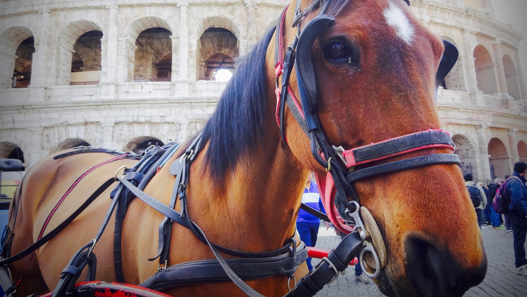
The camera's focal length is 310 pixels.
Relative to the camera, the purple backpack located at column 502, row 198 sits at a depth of 350.4 cm.
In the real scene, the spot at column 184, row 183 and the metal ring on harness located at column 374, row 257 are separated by 64.1 cm, point to point.
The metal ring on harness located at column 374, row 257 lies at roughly 61.6 cm from the camera.
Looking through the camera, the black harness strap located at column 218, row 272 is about 88.3 cm away.
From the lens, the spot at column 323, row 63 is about 72.0 cm away.
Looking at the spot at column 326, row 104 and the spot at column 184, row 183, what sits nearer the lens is the spot at column 326, row 104.
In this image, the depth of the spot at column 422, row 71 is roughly 66.8 cm.
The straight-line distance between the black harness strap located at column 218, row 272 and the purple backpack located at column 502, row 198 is 389.0 cm.
